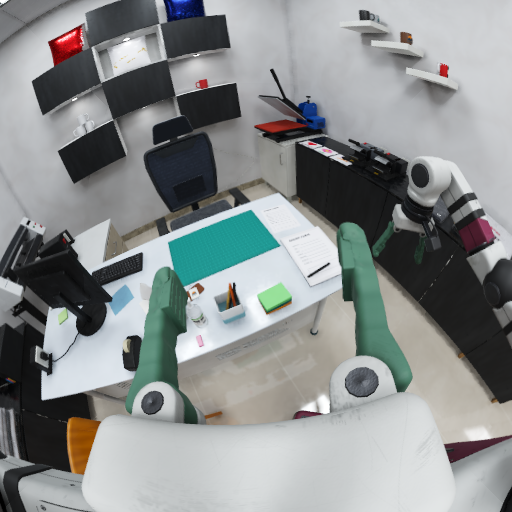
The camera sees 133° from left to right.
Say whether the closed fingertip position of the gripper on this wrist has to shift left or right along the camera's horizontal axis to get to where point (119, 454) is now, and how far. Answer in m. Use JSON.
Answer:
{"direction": "left", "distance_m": 0.033}

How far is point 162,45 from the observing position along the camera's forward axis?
3.723 ft

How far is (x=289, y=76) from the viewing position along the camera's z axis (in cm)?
200.8

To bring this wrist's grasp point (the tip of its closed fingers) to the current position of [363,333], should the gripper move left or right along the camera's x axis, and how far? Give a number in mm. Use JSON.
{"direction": "right", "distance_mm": 35}

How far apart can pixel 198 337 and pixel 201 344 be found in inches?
1.21

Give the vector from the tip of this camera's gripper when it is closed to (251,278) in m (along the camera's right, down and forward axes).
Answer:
(-0.019, 0.088, 0.770)

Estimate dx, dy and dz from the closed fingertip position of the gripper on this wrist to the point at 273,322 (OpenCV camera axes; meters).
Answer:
(0.063, 0.233, 0.626)

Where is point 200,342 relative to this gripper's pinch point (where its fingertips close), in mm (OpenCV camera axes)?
(-197, 302, 588)

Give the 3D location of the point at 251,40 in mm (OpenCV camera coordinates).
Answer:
(-48, -2294, 1543)

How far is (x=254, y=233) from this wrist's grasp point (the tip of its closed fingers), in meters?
0.957

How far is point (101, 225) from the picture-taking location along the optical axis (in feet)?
4.678

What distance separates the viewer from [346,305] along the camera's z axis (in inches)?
61.35

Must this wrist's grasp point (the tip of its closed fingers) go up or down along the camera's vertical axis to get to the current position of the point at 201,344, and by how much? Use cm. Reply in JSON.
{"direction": "down", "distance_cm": 30.7}

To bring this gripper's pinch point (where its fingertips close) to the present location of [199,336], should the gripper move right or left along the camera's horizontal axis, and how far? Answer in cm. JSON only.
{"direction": "left", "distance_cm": 20.4}

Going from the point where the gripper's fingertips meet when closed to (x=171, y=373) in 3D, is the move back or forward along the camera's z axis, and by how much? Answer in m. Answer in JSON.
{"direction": "back", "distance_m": 0.056}

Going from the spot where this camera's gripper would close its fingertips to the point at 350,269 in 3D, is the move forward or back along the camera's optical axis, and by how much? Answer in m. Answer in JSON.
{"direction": "back", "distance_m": 0.044}

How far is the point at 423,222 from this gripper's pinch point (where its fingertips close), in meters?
0.376

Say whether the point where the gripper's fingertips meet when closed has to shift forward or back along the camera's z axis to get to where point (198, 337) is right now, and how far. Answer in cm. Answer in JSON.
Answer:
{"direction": "forward", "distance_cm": 60.2}
